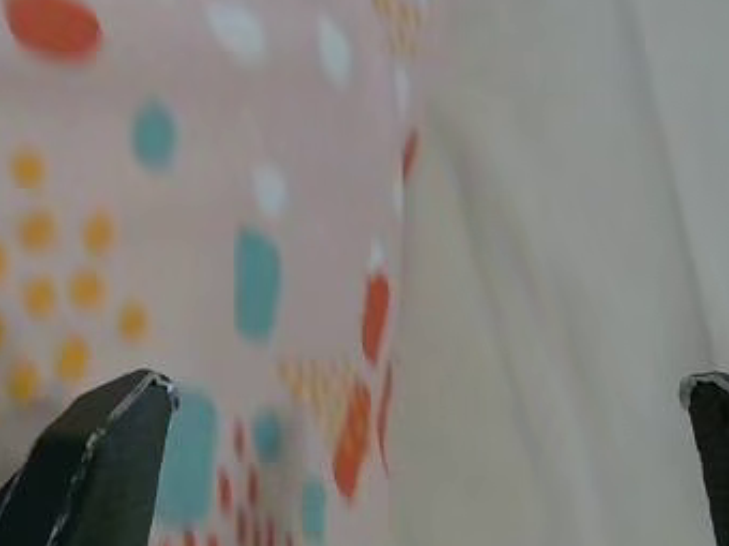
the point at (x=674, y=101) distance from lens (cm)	45.4
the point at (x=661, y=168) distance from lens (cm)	43.1
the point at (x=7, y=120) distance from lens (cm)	13.8
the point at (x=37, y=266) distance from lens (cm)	13.8
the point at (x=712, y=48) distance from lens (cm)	47.4
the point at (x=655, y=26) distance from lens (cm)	48.1
